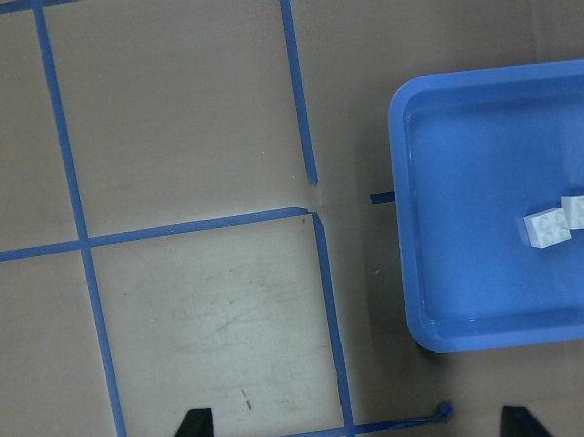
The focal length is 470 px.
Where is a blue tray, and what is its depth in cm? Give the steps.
Location: (492, 143)
Edges: (514, 66), (539, 343)
Size in pixels = sqrt((539 - 514)^2 + (343 - 66)^2) = 278 px
Real size ≈ 26.7 cm
Depth = focal length * real size / size in pixels = 470 * 26.7 / 278 = 45.1 cm
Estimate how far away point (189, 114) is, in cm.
47.0
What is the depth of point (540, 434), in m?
0.124
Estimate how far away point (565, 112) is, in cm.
46.8
